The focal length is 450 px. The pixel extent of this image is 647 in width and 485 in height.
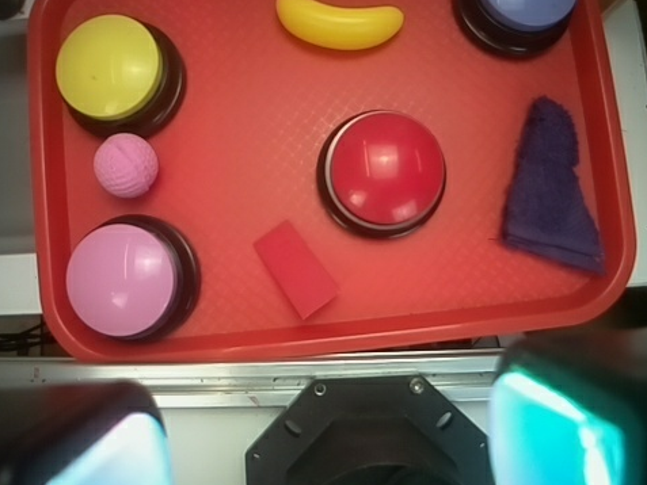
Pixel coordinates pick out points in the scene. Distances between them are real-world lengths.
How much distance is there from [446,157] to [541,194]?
2.69 inches

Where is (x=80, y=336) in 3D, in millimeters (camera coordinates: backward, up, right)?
(-291, -62, -161)

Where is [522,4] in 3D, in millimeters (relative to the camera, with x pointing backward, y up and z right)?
(-284, 157, 131)

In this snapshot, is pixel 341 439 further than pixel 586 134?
No

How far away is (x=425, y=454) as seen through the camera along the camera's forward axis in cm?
22.1

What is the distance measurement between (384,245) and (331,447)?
0.434ft

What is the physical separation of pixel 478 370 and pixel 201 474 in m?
0.19

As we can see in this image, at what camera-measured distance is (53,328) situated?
29.2 centimetres

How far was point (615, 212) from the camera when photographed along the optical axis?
0.967 ft

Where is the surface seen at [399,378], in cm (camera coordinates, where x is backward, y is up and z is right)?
(-27.6, -8.5, 4.7)

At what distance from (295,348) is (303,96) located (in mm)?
171

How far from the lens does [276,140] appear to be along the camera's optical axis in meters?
0.31

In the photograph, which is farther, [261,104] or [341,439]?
[261,104]

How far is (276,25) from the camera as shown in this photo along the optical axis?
1.032 ft

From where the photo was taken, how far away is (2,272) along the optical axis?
0.31 meters

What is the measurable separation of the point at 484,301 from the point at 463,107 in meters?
0.14

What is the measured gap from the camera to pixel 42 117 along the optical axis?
0.30 metres

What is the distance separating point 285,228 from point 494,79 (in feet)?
0.59

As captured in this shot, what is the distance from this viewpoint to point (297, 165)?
1.005 ft

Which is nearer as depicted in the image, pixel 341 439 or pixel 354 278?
pixel 341 439

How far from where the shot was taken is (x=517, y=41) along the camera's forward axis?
0.977ft
